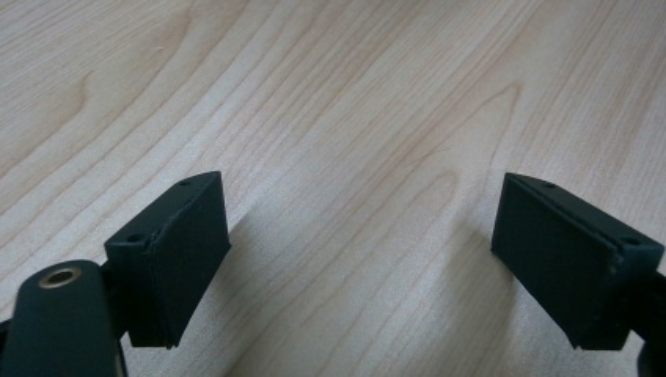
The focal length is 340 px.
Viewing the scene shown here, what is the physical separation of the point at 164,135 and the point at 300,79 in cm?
5.4

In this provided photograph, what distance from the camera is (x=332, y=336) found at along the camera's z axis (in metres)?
0.092

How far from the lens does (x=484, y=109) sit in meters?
0.125

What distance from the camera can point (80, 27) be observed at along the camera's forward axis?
0.144 m

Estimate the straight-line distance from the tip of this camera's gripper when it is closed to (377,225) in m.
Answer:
0.010

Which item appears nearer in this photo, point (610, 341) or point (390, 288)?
point (610, 341)

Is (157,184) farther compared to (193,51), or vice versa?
(193,51)

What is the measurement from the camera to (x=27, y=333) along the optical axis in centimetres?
4.9

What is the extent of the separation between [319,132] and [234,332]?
6.9cm

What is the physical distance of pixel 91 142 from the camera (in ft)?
0.391

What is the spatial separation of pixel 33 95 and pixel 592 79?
0.705 feet

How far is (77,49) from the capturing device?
0.139m

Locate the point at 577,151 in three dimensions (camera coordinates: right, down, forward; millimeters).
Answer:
(85, -13, 117)

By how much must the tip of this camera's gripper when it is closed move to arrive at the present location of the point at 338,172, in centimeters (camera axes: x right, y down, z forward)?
(-0.8, -1.3, 0.0)

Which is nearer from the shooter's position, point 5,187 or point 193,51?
point 5,187

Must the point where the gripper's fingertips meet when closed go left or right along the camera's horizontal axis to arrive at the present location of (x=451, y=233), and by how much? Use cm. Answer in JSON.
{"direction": "right", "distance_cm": 2.7}

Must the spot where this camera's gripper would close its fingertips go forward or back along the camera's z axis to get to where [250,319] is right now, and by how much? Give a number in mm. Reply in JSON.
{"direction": "back", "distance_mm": 20}

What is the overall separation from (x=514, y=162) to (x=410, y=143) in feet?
0.116

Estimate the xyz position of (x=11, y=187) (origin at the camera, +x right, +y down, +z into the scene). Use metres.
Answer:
(-0.106, 0.000, 0.111)

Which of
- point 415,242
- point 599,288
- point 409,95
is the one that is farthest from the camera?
point 409,95

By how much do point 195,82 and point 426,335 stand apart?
0.119m

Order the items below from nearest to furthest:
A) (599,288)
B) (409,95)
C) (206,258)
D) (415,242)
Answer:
1. (599,288)
2. (206,258)
3. (415,242)
4. (409,95)

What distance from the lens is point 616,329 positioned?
0.205ft

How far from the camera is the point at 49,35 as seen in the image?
0.142 meters

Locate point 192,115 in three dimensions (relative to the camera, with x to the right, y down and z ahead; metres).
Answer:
(-0.051, -0.027, 0.124)

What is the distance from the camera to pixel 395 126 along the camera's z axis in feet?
0.399

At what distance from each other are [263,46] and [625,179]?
14.0 cm
